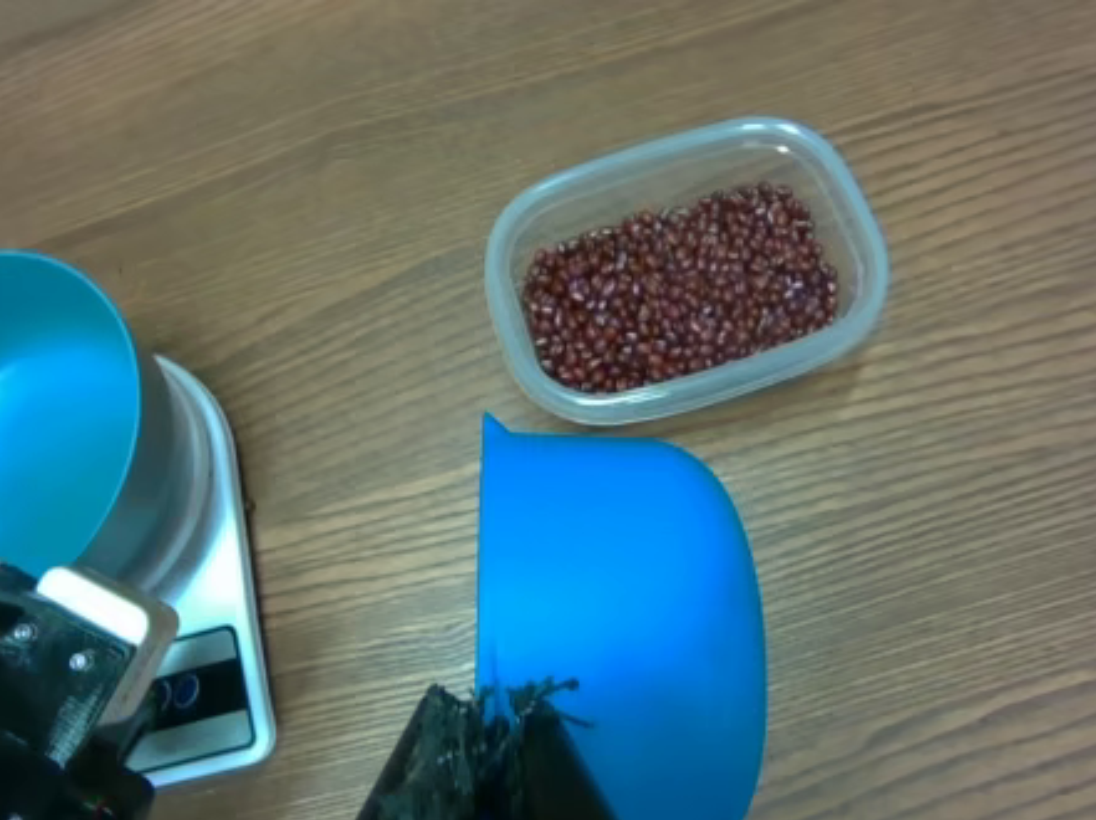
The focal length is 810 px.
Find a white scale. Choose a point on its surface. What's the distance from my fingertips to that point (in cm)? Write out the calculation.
Where the fingertips would meet: at (505, 738), depth ≈ 9.5 cm
White scale: at (212, 736), depth ≈ 36.3 cm
Ahead = object depth - fingertip depth = 36.3 - 9.5 = 26.8 cm
Right of the fingertips ≈ -13.3 cm
Down from the fingertips ≈ 9.8 cm
Distance = √(ahead² + right² + down²) = √(26.8² + (-13.3)² + 9.8²) = 31.5 cm
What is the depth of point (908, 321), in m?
0.389
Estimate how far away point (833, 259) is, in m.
0.351
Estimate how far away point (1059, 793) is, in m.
0.323
